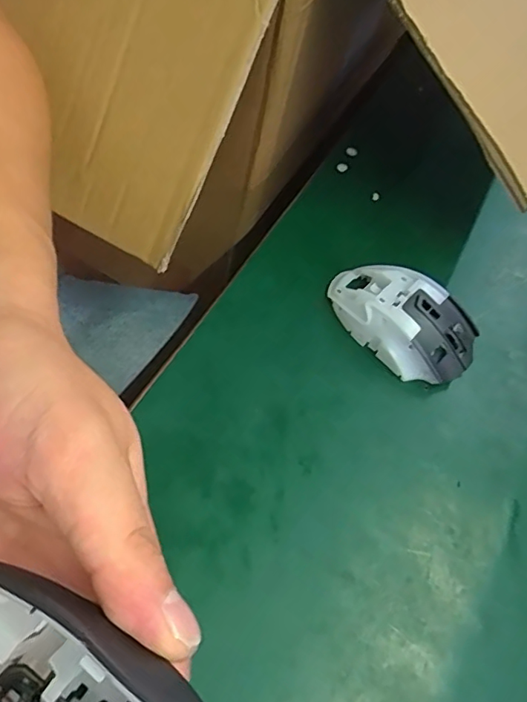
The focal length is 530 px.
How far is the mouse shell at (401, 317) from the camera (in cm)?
39.6
